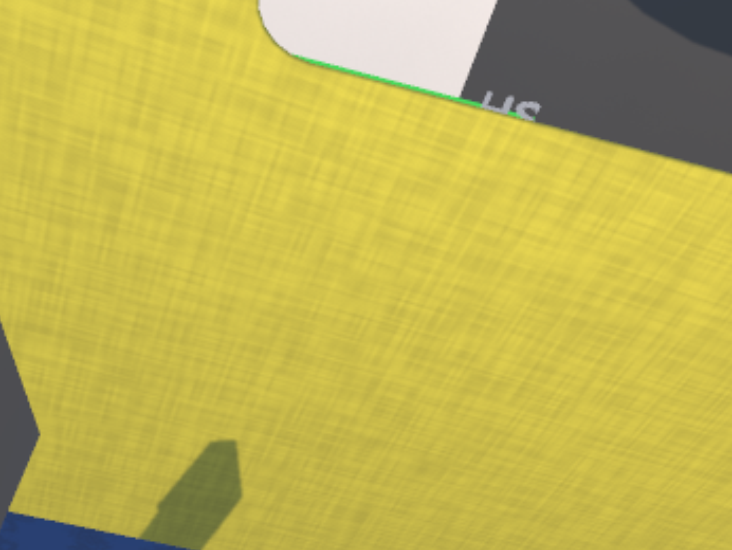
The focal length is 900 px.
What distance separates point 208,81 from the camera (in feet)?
0.60

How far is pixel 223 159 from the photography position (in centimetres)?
19.7

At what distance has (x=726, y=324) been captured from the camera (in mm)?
225

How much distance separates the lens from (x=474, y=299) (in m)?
0.22

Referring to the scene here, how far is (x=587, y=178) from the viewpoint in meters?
0.20

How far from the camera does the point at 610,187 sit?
197 millimetres

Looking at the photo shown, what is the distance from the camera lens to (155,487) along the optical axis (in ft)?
0.93

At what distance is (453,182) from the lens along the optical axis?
0.20 m

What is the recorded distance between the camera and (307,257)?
0.21 metres
